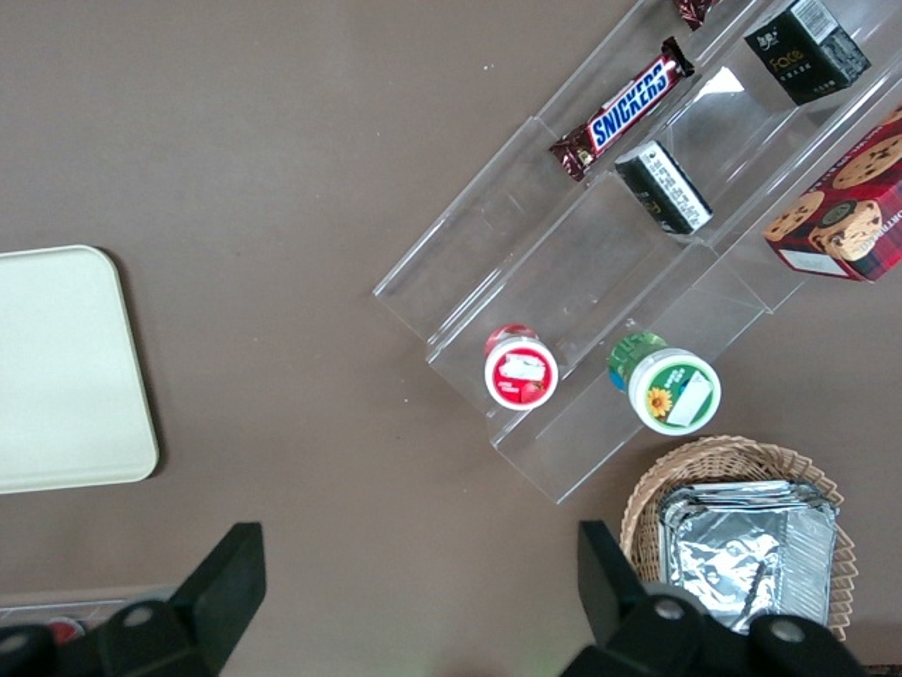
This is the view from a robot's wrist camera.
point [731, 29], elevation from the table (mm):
17
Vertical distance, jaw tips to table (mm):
426
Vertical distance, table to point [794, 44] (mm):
134
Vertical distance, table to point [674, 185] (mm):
142
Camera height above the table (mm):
567
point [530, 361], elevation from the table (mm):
171
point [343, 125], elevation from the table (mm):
0
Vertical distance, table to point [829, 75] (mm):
141
